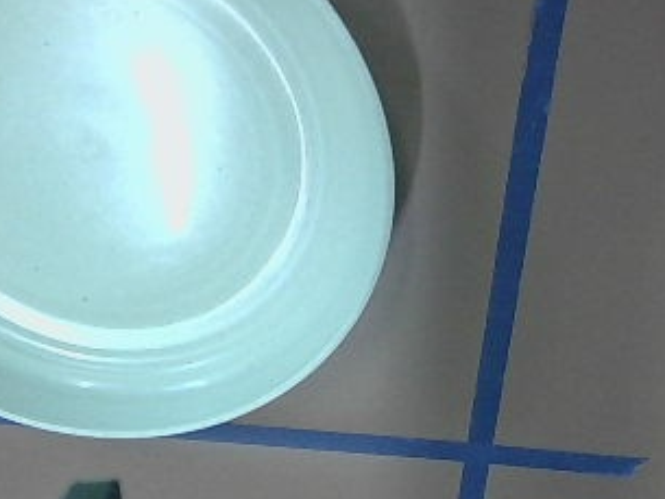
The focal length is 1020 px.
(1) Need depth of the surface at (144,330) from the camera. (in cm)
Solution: 35.8 cm
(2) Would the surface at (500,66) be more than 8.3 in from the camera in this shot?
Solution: Yes
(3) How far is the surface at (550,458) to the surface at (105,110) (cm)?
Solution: 20.7 cm
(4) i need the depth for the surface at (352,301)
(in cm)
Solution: 32.6 cm
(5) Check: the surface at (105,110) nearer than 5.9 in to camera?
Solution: No
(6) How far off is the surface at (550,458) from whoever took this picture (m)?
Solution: 0.384 m
